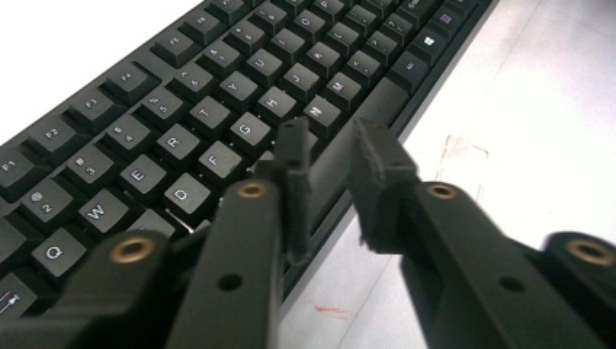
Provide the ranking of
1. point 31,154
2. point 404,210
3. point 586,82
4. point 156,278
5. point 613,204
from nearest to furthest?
point 156,278, point 404,210, point 31,154, point 613,204, point 586,82

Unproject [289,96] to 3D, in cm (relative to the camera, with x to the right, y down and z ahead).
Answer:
(-0.9, -3.7, 15.1)

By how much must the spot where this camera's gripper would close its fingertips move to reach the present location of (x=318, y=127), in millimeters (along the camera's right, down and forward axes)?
(0, -17, 36)

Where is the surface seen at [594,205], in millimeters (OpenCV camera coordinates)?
(148, 16, 161)

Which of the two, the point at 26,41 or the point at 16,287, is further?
the point at 26,41

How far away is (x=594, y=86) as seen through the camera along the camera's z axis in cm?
19.8

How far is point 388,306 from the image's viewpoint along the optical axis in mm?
131

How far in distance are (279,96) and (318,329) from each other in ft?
0.331

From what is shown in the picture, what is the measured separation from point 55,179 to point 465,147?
18.9cm

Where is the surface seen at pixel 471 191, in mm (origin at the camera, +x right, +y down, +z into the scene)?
(82, 8, 158)

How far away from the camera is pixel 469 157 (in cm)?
16.6

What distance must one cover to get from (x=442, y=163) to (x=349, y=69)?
6.8 centimetres

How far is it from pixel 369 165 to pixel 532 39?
0.670 feet

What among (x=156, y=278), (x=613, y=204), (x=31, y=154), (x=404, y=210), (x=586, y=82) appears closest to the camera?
(x=156, y=278)

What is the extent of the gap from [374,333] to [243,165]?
87 mm

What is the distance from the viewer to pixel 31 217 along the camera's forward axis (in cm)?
11.5

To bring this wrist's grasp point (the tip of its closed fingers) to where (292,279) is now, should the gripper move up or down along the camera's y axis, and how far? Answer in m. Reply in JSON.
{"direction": "down", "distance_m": 0.043}

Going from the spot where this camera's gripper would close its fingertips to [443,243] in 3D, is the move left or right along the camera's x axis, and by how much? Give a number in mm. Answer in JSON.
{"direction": "right", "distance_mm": 22}

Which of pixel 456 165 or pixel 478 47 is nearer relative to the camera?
pixel 456 165

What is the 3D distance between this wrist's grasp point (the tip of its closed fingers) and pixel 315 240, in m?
0.036

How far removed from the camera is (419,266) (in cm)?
7.3

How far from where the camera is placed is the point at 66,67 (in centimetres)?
16.6

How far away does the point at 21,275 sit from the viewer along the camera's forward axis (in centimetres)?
10.6

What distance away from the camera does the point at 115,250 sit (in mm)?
62

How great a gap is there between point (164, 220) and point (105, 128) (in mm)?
52

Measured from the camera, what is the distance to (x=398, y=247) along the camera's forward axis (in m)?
0.084
